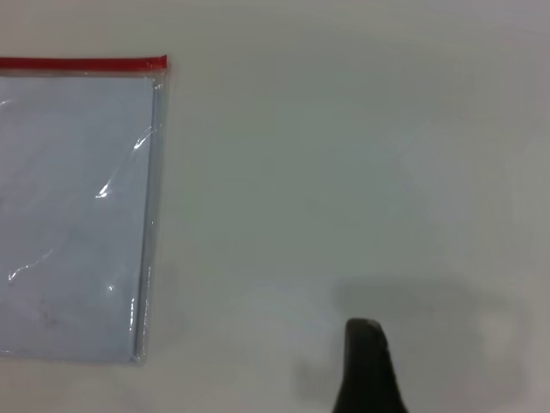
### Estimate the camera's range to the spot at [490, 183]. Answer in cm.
41.0 centimeters

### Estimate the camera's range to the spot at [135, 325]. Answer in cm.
39.9 centimeters

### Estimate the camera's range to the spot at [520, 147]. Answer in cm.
41.4 centimeters

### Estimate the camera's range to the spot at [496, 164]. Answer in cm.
41.2 centimeters

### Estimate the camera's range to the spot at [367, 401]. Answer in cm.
9.1 centimeters

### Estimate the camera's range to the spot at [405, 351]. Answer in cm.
38.9 centimeters

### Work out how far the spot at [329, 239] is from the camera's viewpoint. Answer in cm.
40.6 centimeters

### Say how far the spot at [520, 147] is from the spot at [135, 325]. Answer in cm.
32.3 centimeters

